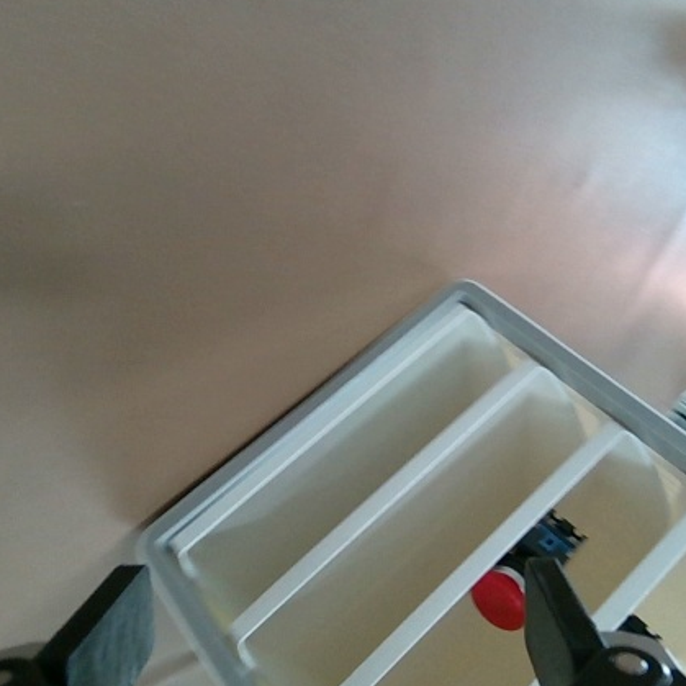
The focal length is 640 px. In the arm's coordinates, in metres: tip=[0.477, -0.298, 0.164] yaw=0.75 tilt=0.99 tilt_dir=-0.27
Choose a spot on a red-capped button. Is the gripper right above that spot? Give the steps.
Red-capped button: at (500, 600)
Spot straight below the gripper: (77, 239)
Error right in the image ~ 0.093 m
Error up in the image ~ -0.205 m
Image right, in the arm's axes = (cos(yaw), sin(yaw)) = (cos(0.75), sin(0.75)) = (0.732, 0.682)
Image up, in the arm's axes = (-sin(yaw), cos(yaw)) = (-0.682, 0.732)
Move = error right * image right + error up * image up = 0.093 * (0.732, 0.682) + (-0.205) * (-0.682, 0.732) = (0.208, -0.087) m
New position = tip + move = (0.477, -0.298) + (0.208, -0.087) = (0.685, -0.385) m
Distance to move = sqrt(0.208**2 + (-0.087)**2) = 0.225 m
Lined up (within 0.02 m)? 0.225 >= 0.02, so no
